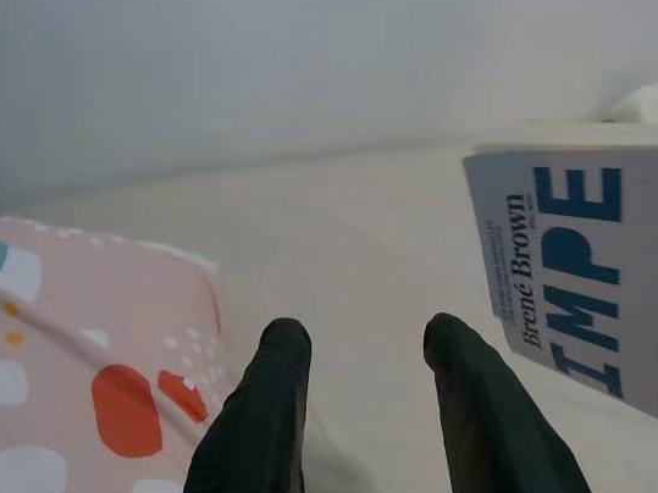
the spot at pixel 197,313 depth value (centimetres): 50.8
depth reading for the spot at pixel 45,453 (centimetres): 30.6
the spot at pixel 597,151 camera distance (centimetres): 18.5
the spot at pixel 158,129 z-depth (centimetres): 83.4
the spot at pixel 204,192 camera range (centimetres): 84.5
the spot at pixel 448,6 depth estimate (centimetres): 86.3
